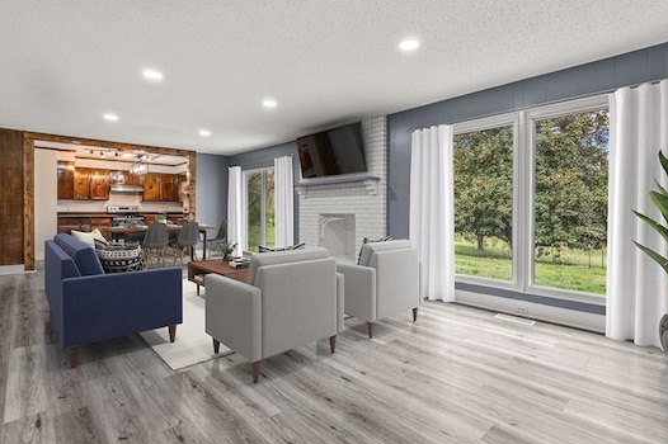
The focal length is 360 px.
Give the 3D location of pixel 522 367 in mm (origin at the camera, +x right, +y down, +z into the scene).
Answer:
(1427, 1099, 2728)

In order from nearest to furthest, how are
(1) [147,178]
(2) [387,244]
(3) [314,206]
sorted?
(2) [387,244] → (3) [314,206] → (1) [147,178]

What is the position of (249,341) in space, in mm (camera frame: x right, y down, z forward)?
(-572, 812, 2447)

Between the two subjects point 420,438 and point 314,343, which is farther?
point 314,343

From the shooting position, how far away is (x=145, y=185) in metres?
10.3

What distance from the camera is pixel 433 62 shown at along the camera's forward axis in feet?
11.5

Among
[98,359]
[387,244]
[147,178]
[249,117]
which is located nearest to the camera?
[98,359]

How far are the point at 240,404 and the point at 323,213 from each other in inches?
173

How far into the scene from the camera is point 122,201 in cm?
999

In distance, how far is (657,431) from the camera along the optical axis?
6.34 ft

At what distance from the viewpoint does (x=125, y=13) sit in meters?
2.62

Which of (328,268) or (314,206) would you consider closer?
(328,268)

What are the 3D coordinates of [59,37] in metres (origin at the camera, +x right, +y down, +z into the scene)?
(-2.27, -1.52, 2.97)

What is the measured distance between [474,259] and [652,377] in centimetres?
233

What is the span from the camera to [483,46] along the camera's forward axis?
10.4 ft

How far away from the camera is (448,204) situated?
14.8 feet

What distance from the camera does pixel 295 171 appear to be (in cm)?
711

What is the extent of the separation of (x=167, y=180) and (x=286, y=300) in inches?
375

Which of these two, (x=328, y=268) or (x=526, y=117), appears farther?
(x=526, y=117)

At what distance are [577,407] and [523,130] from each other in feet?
9.38

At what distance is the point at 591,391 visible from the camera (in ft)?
7.77

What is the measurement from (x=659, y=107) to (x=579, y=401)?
257 centimetres

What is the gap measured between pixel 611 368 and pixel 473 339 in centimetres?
101
